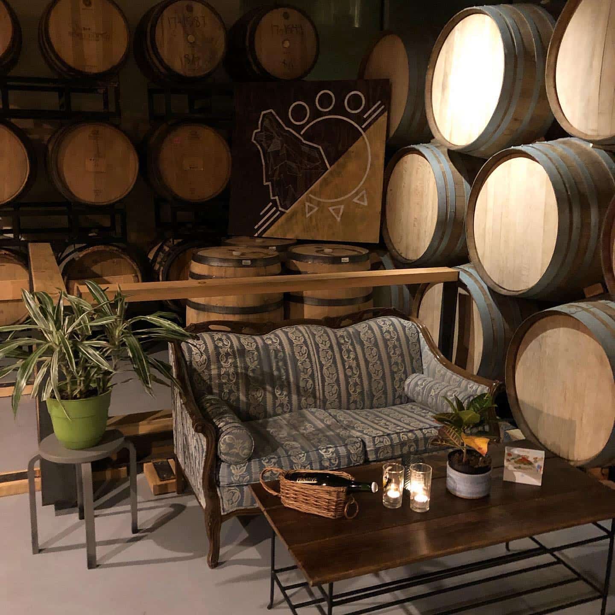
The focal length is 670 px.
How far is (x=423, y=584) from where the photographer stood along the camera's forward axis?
95.2 inches

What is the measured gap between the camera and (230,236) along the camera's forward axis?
5234 mm

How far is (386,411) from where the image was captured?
3102mm

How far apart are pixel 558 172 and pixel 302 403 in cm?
150

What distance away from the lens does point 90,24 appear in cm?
448

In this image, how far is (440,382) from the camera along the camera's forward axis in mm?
3094

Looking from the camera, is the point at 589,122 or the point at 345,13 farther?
the point at 345,13

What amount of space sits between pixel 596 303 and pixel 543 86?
1128 millimetres

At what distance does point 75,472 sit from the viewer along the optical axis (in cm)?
287

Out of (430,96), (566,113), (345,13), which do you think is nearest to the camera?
(566,113)

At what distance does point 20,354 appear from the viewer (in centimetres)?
244

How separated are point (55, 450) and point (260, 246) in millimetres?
2341

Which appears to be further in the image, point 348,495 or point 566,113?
point 566,113

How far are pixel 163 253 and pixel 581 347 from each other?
3.23 m

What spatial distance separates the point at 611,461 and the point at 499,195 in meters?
1.32

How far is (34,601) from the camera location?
90.0 inches

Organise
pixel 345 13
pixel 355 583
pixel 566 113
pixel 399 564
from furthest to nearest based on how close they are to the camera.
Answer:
pixel 345 13
pixel 566 113
pixel 355 583
pixel 399 564

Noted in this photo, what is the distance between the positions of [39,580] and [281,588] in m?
0.91

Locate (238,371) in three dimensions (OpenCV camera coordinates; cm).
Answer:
(-30, 28, 293)

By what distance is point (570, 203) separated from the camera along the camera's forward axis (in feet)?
9.34

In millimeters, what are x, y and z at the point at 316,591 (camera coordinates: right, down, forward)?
(32, 998, 2373)

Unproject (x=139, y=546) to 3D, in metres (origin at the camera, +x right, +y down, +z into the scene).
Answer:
(-0.65, 0.93, 2.62)

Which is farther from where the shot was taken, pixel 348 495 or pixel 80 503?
pixel 80 503
